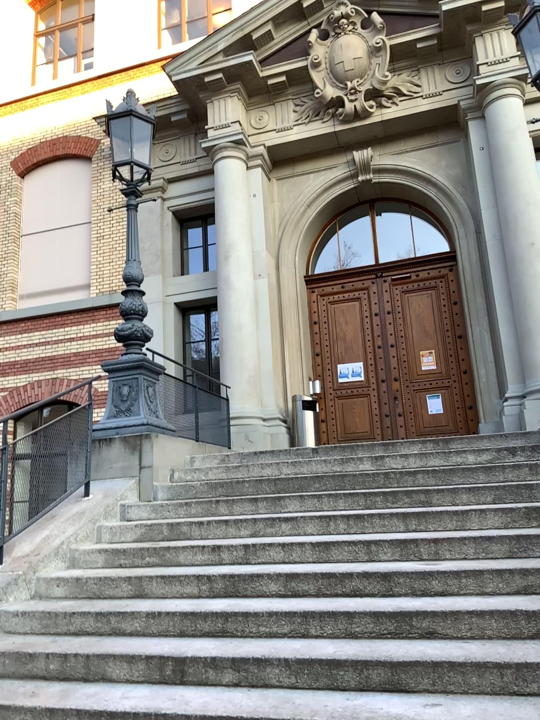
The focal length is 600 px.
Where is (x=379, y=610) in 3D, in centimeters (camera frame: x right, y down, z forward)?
(55, 129, 299)

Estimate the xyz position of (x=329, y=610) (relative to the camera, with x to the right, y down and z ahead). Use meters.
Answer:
(0.31, 1.32, 3.06)

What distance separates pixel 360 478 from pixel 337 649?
2.08m

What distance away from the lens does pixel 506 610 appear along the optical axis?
111 inches

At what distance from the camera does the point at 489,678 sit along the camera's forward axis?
2.44m

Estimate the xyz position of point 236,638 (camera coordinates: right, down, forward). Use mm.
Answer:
(-160, 1408, 2943)

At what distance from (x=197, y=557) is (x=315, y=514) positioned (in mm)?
887

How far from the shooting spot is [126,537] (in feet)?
14.1

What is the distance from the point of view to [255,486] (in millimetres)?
4887

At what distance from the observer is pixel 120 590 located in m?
3.60

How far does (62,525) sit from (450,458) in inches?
117

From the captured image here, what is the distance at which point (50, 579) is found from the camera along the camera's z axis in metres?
3.84

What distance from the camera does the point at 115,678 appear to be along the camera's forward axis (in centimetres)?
282

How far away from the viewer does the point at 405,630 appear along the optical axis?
2.84 m

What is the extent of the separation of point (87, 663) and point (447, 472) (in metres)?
2.79

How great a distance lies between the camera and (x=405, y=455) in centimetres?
494
